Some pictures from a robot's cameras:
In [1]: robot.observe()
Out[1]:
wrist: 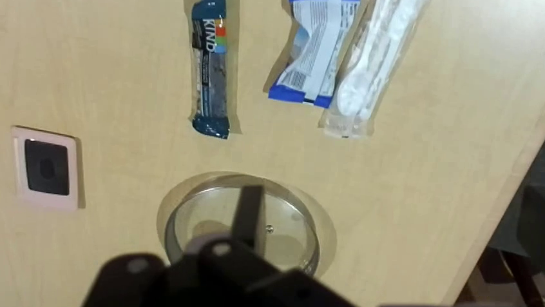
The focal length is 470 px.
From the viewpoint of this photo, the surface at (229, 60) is 52.9 centimetres away.
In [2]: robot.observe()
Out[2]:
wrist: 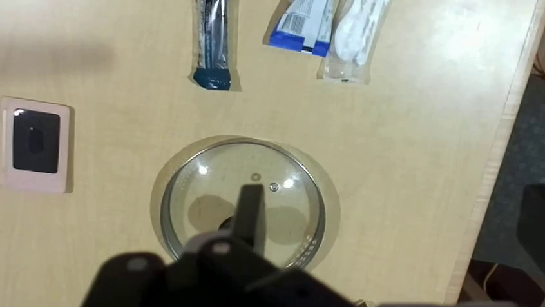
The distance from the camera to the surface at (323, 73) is 57.2 centimetres.
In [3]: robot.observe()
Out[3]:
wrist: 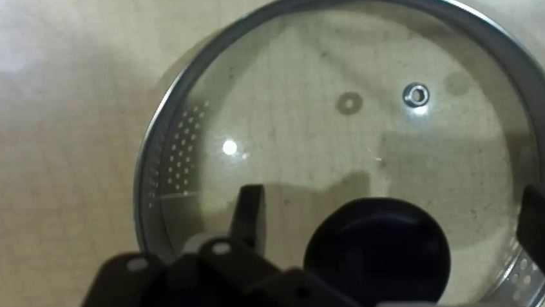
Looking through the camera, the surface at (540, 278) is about 23.5 centimetres away.
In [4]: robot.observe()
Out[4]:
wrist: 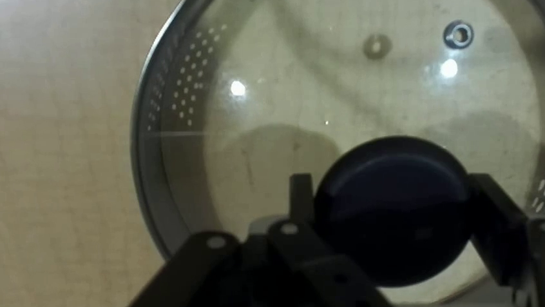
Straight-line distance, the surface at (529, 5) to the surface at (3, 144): 25.7 centimetres.
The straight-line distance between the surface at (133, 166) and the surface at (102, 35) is 6.2 centimetres.
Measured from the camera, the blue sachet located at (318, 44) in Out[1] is 48.1 centimetres away.
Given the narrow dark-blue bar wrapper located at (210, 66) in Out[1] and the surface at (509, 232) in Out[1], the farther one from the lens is the surface at (509, 232) in Out[1].
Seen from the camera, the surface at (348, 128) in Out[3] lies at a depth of 23.7 centimetres.
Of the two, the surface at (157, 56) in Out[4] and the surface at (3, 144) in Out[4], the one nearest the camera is the surface at (157, 56) in Out[4].
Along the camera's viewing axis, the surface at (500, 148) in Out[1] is 54.4 centimetres out.
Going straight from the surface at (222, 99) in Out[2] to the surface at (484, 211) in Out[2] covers 37.9 centimetres.
